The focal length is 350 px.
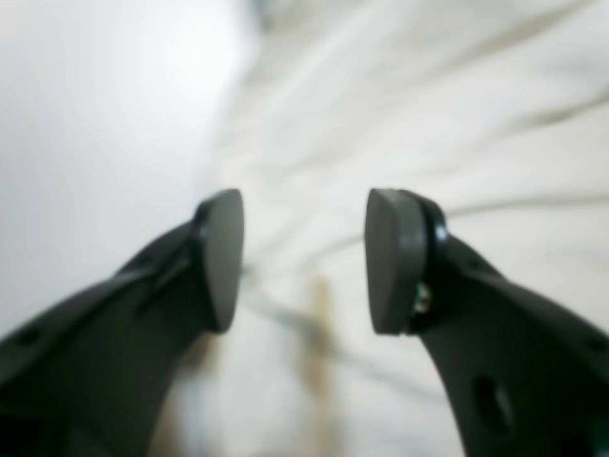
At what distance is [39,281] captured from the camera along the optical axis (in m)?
0.138

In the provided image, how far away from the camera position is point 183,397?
0.516ft

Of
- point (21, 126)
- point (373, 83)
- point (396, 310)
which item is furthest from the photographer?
point (373, 83)

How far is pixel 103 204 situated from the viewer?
14.5 centimetres

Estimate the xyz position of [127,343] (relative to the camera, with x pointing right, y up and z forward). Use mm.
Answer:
(-37, -24, 71)

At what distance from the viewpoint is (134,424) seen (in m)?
0.075

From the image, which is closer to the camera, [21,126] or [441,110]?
[21,126]

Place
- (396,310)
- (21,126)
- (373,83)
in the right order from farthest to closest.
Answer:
(373,83) → (21,126) → (396,310)

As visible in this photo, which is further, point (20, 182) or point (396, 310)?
point (20, 182)

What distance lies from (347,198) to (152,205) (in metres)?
0.094

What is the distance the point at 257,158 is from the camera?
0.169 m

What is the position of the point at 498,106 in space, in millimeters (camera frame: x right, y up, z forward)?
(120, 75, 211)

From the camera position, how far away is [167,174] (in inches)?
5.98

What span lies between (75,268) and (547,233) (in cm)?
26.5

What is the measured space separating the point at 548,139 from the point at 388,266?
202mm

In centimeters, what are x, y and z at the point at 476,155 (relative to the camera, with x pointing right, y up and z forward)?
(10.3, 4.4, 20.6)

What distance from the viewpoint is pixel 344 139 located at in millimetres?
182

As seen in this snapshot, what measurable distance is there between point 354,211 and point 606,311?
203 millimetres

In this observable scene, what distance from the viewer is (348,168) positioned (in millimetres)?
182

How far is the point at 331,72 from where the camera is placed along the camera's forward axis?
0.179 metres

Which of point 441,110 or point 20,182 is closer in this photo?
point 20,182

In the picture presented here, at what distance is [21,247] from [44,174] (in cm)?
3.0

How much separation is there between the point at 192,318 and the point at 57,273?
0.083 metres
